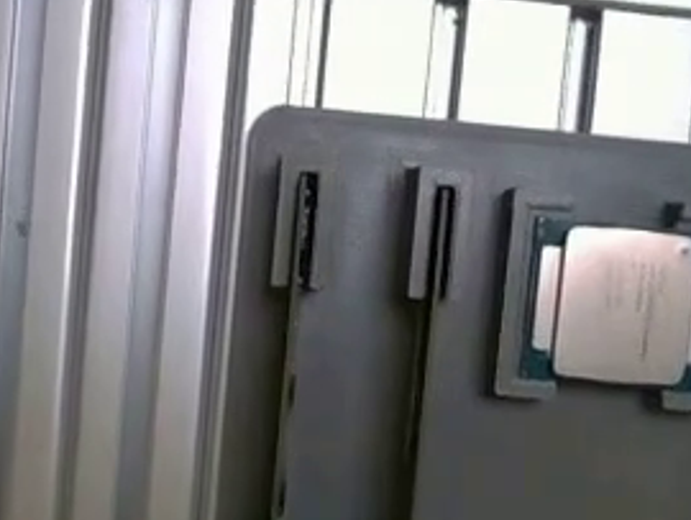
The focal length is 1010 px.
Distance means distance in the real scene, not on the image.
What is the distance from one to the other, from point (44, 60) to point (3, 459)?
11.6 centimetres

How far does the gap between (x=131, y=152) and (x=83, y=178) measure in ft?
0.052

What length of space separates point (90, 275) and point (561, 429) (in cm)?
14.3

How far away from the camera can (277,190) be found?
0.285m

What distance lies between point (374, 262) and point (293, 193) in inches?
1.47

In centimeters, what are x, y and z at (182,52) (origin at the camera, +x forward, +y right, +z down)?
(29.1, -4.7, -5.9)

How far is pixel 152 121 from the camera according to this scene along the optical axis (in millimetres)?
291

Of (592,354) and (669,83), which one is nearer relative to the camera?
(592,354)

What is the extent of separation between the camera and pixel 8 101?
0.287 meters

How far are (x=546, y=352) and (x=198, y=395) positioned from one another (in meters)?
0.100

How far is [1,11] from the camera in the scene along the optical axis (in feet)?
0.935

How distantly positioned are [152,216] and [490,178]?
0.097 meters

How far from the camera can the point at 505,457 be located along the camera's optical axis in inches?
11.48

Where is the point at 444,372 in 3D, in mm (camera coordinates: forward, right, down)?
(289, 28, 32)

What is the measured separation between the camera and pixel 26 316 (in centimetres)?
28.7

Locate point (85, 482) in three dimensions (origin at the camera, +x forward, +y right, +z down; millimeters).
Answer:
(288, -76, 65)

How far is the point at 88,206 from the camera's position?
28.9 centimetres

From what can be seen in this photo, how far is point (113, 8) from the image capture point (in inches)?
11.32

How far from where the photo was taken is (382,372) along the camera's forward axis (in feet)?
0.946
